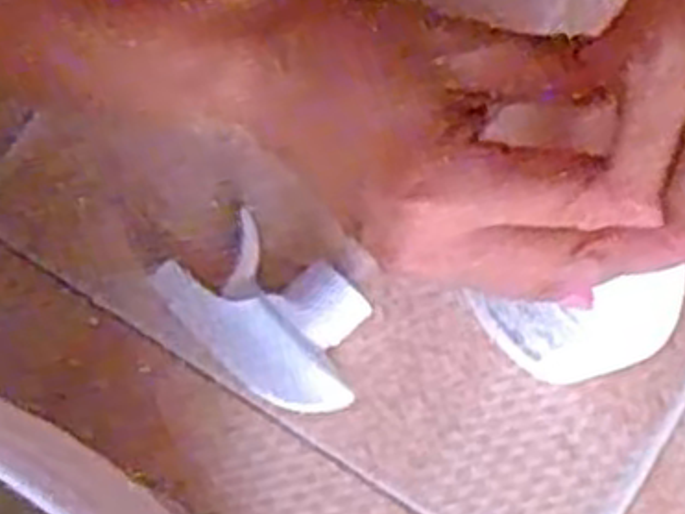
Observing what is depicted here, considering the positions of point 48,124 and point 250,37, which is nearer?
point 250,37

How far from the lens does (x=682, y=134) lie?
0.274 m

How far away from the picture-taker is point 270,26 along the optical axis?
355 mm

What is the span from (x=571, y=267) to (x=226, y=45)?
111 mm

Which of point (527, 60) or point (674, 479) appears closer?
point (527, 60)

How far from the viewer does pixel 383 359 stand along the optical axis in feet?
1.786

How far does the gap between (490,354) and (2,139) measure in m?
0.225

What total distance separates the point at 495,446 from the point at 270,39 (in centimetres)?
24.7

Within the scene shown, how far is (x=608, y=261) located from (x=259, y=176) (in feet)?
0.802

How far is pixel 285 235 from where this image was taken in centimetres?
55.4

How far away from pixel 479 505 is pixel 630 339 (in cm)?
12.7

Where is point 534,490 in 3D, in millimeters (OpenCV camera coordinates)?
(78, 95, 537)

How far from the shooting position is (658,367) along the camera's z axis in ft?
1.779

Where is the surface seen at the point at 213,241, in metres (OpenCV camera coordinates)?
(-0.054, -0.007, 0.552)

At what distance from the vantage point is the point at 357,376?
0.542m

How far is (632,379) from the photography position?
1.774 ft

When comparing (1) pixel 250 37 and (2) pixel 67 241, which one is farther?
(2) pixel 67 241

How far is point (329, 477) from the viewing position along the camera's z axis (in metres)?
0.536

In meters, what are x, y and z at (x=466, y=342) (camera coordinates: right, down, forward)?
(0.052, 0.036, 0.546)

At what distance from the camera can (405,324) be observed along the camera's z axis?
54.6 centimetres
